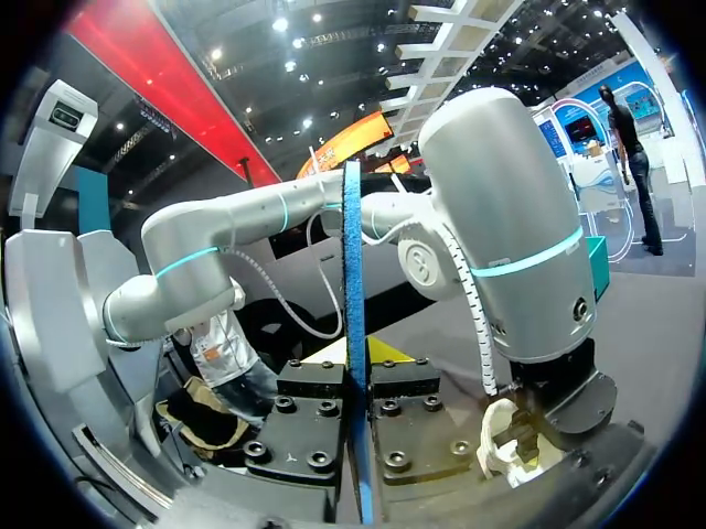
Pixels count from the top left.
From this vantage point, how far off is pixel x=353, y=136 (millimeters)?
6078 mm
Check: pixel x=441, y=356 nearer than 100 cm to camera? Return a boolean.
true
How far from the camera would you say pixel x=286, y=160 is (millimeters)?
6555 mm
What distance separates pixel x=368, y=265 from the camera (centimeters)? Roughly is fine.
263 cm
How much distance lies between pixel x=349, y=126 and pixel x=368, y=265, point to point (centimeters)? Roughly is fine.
541 cm
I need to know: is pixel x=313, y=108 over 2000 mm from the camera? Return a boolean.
true
